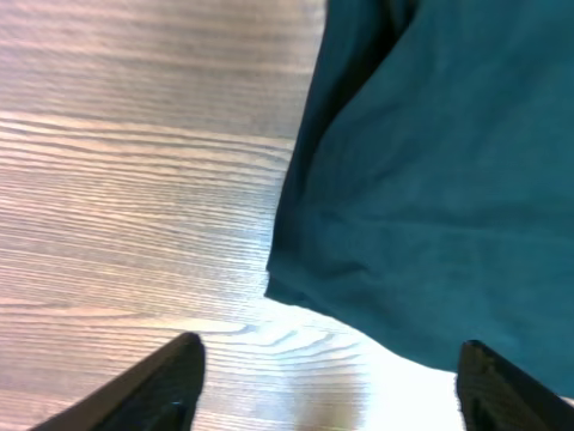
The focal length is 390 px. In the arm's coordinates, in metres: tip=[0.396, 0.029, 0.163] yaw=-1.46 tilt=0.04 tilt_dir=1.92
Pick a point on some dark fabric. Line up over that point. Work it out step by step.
Dark fabric: pixel (495, 214)
Going straight down, the gripper lands at: (344, 147)
Offset right in the picture ≈ 0.106 m
Offset up in the picture ≈ -0.046 m
Picture right, in the arm's axes = (cos(yaw), sin(yaw)) = (cos(-1.46), sin(-1.46)) = (0.111, -0.994)
Picture up, in the arm's axes = (-sin(yaw), cos(yaw)) = (0.994, 0.111)
Move = offset right × picture right + offset up × picture up = 0.106 × (0.111, -0.994) + (-0.046) × (0.994, 0.111) = (-0.034, -0.110) m
Target = tip + move = (0.396, 0.029) + (-0.034, -0.110) = (0.362, -0.081) m
Length of the move = √((-0.034)² + (-0.110)²) = 0.115 m
Already lined up (within 0.02 m)? 0.115 ≥ 0.02, so no
